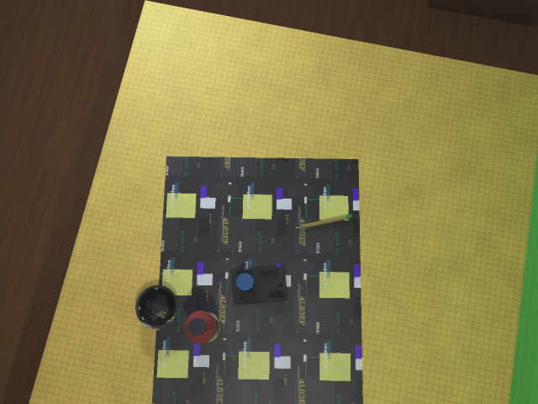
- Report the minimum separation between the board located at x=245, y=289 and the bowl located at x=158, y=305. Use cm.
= 10.6
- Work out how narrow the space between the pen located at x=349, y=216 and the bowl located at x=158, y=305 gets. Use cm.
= 27.2
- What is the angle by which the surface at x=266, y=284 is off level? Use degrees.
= 0
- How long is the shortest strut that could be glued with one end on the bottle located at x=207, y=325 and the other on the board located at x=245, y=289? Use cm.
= 3.9
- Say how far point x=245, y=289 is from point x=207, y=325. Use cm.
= 12.0
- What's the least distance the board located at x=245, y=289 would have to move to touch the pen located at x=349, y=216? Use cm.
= 8.1
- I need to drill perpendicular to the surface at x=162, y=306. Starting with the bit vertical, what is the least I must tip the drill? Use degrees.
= 0
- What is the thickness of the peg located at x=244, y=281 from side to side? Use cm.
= 3.3
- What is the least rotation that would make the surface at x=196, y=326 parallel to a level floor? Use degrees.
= 0
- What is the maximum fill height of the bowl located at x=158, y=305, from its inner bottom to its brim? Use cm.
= 2.8
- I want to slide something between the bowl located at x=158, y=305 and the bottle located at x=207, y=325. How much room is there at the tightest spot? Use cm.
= 3.1
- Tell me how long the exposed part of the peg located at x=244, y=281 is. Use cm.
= 4.2
